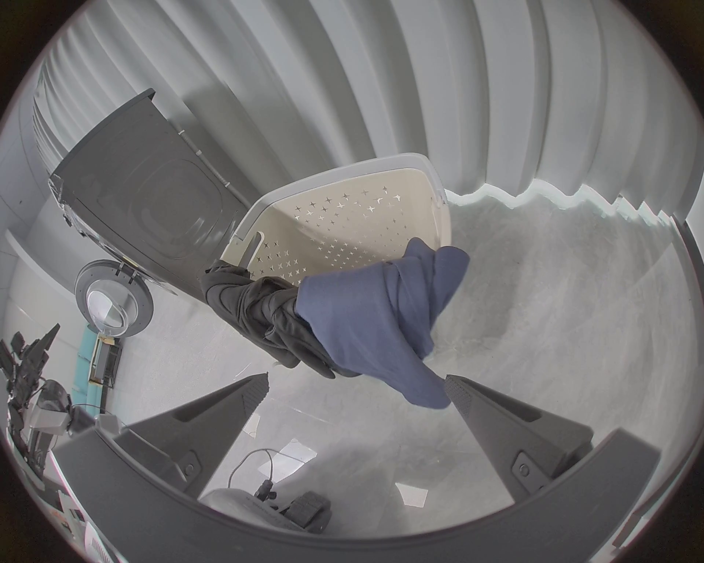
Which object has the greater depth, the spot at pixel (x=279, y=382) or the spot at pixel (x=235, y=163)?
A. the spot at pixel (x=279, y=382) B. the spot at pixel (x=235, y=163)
B
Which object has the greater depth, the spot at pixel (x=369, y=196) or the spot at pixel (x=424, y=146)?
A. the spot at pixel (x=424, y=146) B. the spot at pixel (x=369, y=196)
A
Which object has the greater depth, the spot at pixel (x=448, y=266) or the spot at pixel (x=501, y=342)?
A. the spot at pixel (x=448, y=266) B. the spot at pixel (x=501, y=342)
B
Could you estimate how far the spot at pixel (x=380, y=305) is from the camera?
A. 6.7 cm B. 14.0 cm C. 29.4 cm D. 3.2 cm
B
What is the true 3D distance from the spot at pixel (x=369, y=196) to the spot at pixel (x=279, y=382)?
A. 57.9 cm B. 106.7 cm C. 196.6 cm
A
